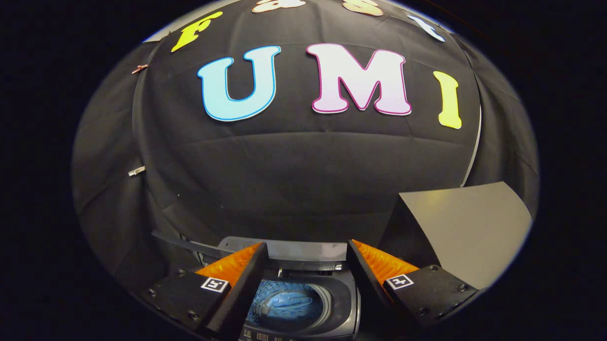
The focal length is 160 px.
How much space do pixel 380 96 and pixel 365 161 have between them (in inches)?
10.69

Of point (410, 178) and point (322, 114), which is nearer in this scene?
point (322, 114)

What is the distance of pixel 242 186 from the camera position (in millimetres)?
629

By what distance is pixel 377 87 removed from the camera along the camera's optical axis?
1.411ft

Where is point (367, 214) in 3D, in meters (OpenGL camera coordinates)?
(0.278, -0.214, -0.636)

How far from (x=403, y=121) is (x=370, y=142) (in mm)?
157

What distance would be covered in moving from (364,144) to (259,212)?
0.536 meters

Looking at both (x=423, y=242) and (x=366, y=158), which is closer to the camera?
(x=423, y=242)

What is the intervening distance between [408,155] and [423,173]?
0.418 feet

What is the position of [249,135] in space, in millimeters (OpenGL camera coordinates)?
(-191, 143, -540)

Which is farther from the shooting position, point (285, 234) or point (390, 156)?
point (285, 234)

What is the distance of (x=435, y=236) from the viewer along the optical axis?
122 mm

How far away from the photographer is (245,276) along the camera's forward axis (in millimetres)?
81

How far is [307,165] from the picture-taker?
56.9 centimetres

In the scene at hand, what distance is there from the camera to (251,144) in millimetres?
553

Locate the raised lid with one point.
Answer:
[294,250]

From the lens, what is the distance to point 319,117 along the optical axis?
497 millimetres

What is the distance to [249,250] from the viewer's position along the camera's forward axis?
0.403 feet

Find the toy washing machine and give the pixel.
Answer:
[303,311]
